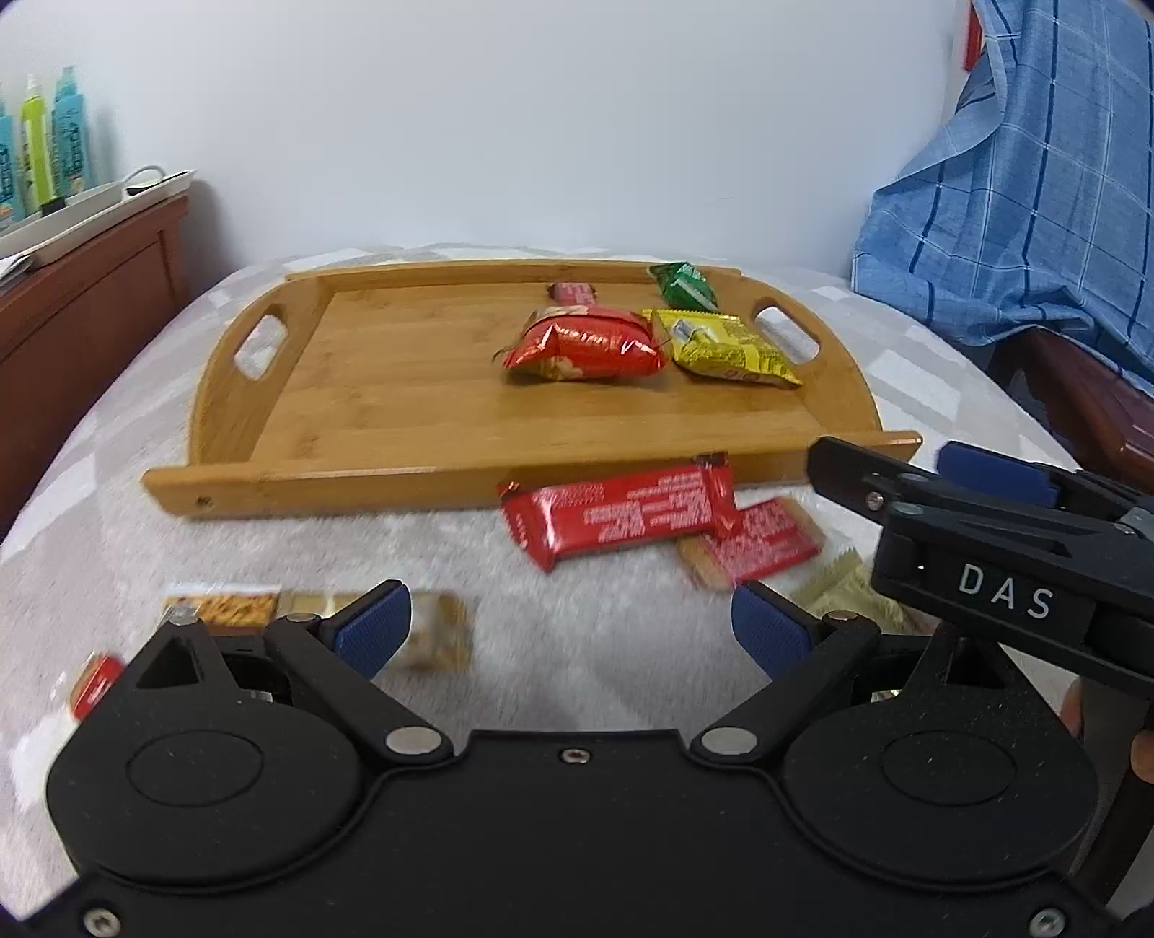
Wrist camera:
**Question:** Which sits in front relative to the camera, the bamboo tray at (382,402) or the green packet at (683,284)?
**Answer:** the bamboo tray

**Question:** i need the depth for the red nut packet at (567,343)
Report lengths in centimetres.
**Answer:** Approximately 27.1 cm.

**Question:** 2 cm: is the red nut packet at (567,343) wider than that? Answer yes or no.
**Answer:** yes

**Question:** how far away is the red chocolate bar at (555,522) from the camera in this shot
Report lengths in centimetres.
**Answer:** I'd estimate 19.7 cm.

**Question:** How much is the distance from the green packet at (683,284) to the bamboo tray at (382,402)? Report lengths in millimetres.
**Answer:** Roughly 211 mm.

